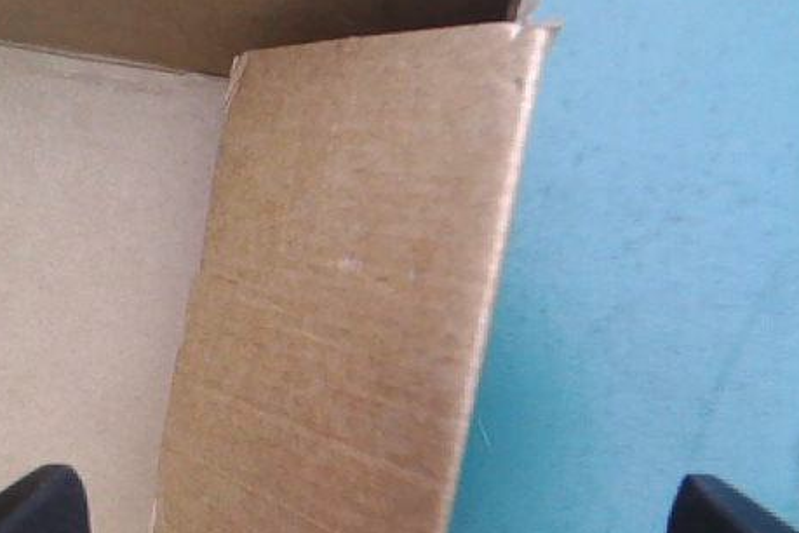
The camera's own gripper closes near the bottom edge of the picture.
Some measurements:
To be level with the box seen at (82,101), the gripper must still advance 17.4 centimeters.
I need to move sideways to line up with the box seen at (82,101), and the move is 9.2 centimeters to the left.
